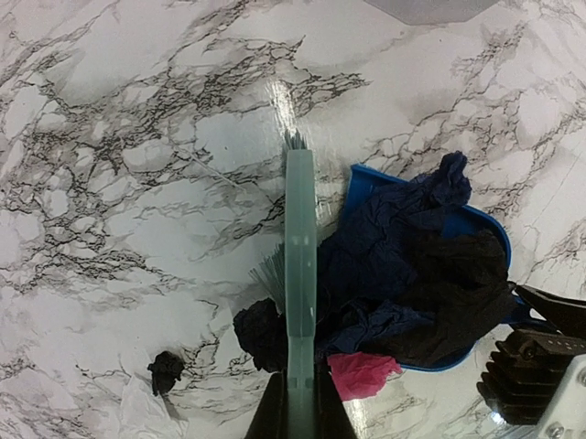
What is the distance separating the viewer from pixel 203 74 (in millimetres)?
193

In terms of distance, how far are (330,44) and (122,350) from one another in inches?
11.32

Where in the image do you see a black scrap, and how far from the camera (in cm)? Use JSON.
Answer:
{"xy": [259, 331], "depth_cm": 16.4}

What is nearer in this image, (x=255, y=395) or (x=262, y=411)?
(x=262, y=411)

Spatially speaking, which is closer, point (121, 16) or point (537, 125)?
point (121, 16)

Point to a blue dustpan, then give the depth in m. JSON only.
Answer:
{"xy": [359, 187], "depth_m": 0.204}

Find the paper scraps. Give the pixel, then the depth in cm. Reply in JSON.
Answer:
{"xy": [417, 265], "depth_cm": 16.9}

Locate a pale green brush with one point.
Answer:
(299, 229)

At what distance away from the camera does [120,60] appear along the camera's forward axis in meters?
0.19

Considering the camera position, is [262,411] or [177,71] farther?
[177,71]

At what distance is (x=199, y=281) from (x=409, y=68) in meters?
0.22

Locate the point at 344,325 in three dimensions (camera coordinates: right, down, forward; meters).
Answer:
(0.026, 0.057, 0.169)

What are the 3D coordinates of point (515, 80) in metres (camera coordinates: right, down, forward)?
(0.193, -0.128, 0.207)

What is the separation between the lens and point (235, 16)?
0.19 m

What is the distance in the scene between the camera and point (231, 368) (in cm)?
21.7

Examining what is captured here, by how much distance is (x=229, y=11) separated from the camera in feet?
0.62

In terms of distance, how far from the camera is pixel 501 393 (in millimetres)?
86

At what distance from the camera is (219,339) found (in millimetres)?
214

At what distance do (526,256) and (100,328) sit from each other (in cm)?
37.0

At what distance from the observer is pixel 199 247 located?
0.676 feet

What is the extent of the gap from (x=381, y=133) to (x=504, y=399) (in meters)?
0.18
